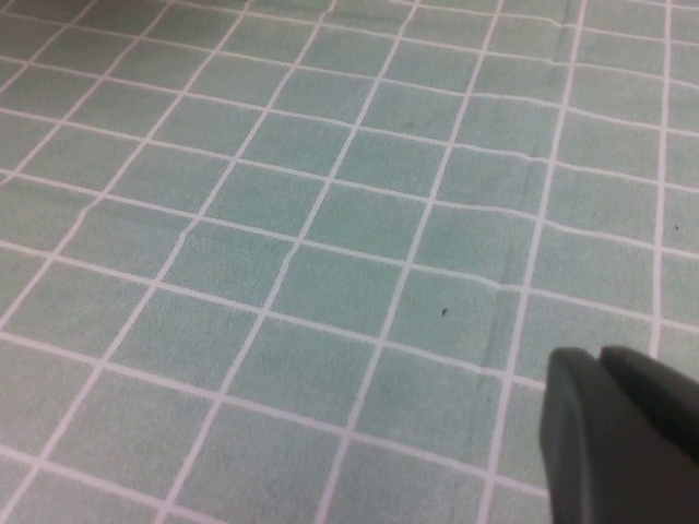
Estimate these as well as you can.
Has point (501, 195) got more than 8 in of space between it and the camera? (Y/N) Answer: Y
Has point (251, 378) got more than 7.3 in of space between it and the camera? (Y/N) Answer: Y
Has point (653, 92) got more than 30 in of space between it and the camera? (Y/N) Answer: N
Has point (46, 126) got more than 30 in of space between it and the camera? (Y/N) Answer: N
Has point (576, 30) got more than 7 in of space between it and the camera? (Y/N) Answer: Y
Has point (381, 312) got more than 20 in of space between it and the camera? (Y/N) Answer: N
